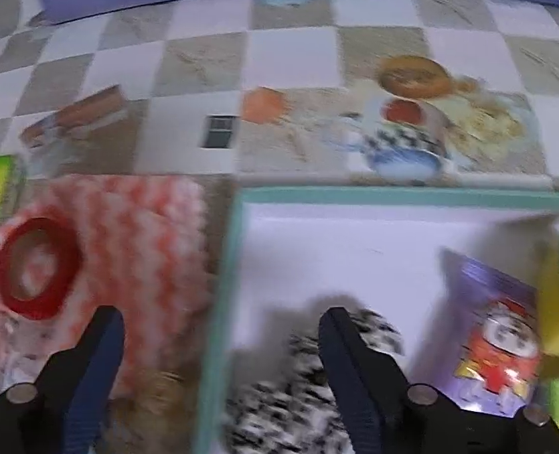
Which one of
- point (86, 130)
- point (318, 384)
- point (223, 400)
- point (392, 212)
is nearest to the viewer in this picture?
point (318, 384)

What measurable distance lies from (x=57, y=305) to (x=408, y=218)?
193 millimetres

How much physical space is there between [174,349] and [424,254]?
14.1 cm

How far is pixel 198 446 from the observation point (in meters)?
0.159

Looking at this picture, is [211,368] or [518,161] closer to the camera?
[211,368]

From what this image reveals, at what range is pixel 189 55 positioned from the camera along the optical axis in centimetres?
28.6

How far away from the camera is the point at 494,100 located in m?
0.243

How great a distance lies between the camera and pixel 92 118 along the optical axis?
0.274m

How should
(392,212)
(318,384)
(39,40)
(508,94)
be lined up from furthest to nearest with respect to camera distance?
1. (39,40)
2. (508,94)
3. (392,212)
4. (318,384)

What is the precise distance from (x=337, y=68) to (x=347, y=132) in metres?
0.054

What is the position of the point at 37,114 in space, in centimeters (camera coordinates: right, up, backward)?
(-19.7, 9.2, -28.5)

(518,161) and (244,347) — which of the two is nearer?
(244,347)

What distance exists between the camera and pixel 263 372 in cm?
19.5

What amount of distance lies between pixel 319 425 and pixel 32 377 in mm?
172

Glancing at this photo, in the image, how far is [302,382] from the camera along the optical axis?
15.8 cm

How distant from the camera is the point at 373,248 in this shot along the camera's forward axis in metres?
0.214

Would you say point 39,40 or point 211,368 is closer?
point 211,368

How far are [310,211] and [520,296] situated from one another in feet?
0.391

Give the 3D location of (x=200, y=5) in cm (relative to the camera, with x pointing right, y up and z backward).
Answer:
(-6.3, 19.0, -31.0)

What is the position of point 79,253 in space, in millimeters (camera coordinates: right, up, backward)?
(-106, -15, -200)

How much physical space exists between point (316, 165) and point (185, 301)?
0.108 m

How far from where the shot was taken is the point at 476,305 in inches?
7.04

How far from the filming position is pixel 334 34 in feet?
0.912
